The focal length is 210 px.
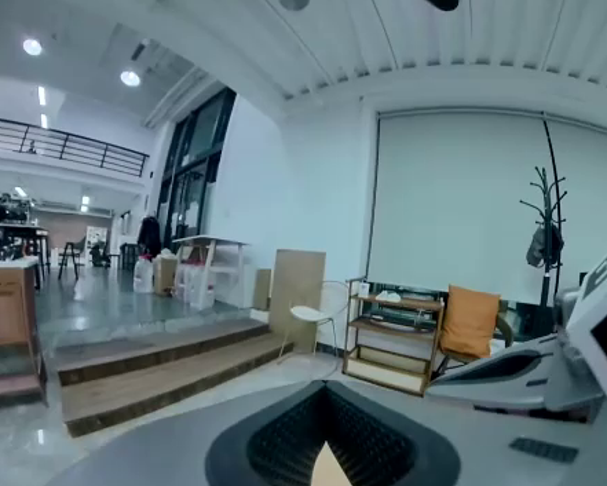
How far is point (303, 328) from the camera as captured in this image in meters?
1.953

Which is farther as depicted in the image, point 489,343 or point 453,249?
point 453,249

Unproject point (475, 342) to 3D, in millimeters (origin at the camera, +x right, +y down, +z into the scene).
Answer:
(1156, 631, 1025)

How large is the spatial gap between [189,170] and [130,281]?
8.995ft

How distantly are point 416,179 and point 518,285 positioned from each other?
4.387 ft

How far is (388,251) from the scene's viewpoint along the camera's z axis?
6.209 ft

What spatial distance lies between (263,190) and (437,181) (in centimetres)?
196.0

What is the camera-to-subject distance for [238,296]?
2.365m

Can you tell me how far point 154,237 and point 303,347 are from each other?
4.713m

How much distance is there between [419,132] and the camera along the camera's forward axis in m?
1.904

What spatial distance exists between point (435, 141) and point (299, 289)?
80.94 inches

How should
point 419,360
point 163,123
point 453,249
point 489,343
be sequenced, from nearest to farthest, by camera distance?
point 489,343
point 419,360
point 453,249
point 163,123

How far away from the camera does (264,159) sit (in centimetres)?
273.5

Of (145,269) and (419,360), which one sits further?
(145,269)

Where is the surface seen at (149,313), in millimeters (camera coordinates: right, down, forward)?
(-1479, 607, 1688)

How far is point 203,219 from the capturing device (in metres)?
3.954

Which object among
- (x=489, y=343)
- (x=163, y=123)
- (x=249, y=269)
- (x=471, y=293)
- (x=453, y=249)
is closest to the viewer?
(x=489, y=343)

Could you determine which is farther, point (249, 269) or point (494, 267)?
point (249, 269)

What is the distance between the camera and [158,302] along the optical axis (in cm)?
213.5

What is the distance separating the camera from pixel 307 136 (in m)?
2.403

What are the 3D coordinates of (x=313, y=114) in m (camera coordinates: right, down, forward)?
(0.093, -1.571, 2.423)

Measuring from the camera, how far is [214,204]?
3250 mm

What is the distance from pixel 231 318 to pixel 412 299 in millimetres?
1808
